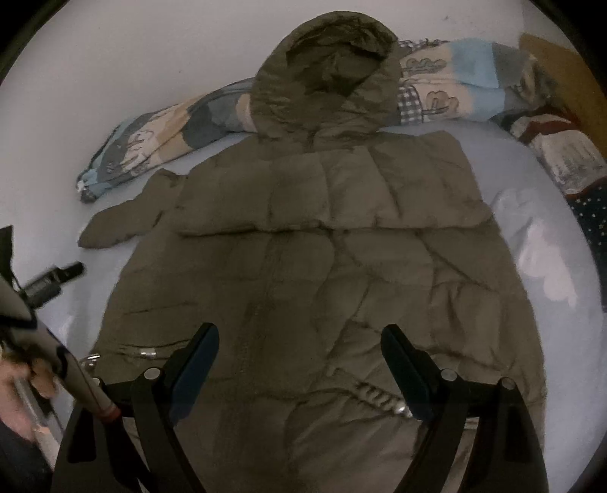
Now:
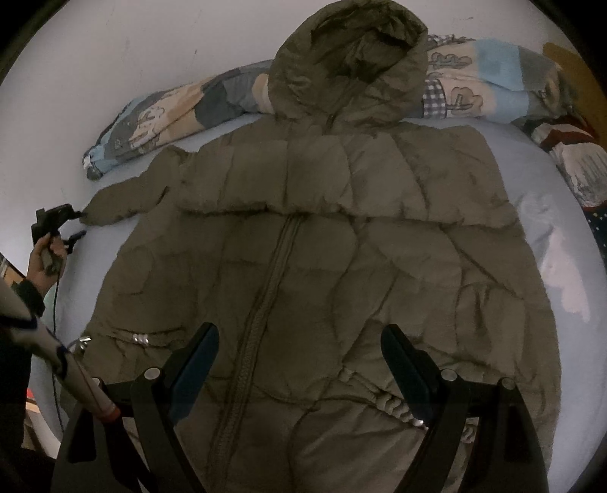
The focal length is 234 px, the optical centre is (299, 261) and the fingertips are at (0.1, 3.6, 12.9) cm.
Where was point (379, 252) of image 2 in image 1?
[355, 260]
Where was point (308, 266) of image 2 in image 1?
[293, 277]
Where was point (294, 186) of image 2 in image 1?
[278, 205]
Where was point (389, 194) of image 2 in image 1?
[364, 206]
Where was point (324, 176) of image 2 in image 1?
[304, 193]
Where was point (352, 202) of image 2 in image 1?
[330, 217]
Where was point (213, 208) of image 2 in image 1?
[205, 230]
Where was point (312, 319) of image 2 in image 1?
[298, 324]
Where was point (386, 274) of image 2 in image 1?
[361, 280]
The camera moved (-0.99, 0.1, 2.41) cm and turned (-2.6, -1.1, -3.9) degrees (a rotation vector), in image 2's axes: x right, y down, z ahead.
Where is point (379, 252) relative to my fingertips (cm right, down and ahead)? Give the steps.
Match in image 1: (355, 260)
Lens distortion: too large to triangulate
Estimated depth ≈ 18.4 cm
Right of the camera ≈ 6.6 cm
Down from the camera ≈ -0.7 cm
Offset = (right, down, depth) - fingertips = (6.6, -0.7, 18.4) - (0.1, 3.6, 12.9) = (6.5, -4.3, 5.5) cm
Between the fingers? no
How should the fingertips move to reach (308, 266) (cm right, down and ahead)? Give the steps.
Match in image 1: (293, 277)
Lens distortion: too large to triangulate
Estimated depth ≈ 18.8 cm
Right of the camera = (x - centre x) · depth / focal length = (308 - 299) · 18.8 / 234 = 0.7 cm
Down from the camera = (y - centre y) · depth / focal length = (266 - 261) · 18.8 / 234 = 0.4 cm
Offset = (right, down, depth) - fingertips = (0.7, 0.4, 18.8) - (0.1, 3.6, 12.9) = (0.6, -3.2, 5.9) cm
Between the fingers? no
